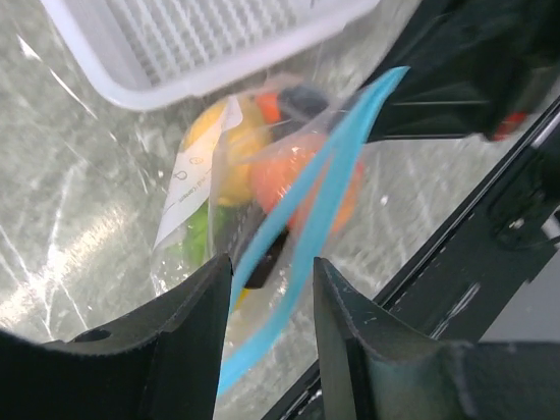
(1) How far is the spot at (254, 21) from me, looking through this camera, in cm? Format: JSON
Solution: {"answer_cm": 41.7}
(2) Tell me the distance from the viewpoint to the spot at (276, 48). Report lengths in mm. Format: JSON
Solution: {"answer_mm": 320}
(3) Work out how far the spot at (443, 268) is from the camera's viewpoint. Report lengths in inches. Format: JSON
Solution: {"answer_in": 18.4}
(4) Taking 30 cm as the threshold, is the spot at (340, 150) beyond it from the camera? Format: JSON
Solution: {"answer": false}
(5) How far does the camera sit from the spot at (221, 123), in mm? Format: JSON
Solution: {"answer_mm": 284}
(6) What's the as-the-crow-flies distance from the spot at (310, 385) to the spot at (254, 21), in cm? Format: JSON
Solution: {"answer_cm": 39.1}
